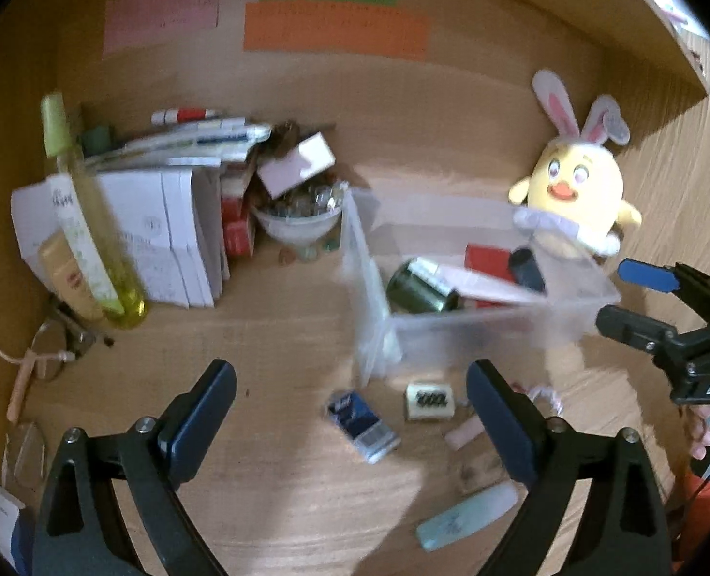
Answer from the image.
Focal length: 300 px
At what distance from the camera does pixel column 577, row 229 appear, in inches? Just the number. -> 11.4
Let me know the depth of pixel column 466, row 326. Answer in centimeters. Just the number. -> 18.1
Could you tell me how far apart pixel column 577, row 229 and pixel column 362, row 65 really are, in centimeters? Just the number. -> 32.4
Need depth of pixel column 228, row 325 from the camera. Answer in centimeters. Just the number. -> 24.5
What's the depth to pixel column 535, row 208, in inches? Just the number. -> 12.5
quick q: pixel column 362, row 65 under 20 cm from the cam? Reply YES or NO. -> NO.
